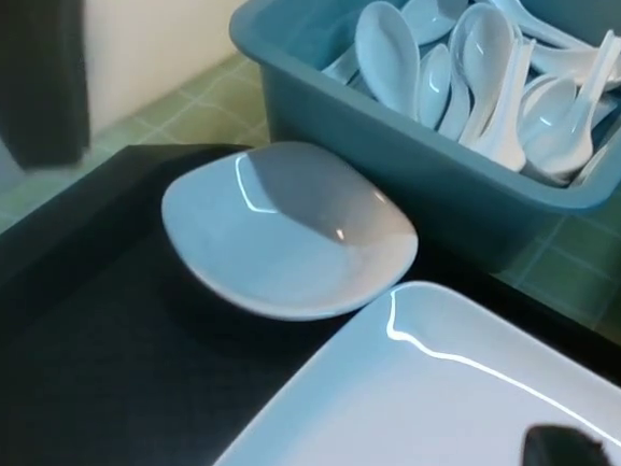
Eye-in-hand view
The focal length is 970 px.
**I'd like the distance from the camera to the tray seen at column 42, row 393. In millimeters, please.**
463 mm

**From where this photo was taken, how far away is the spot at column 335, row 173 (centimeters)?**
54.5 cm

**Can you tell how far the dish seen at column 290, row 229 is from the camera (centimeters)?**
53.9 cm

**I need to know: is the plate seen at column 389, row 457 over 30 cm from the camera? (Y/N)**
Y

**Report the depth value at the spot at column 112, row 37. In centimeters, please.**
52.9 cm

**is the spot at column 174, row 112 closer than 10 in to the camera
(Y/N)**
N

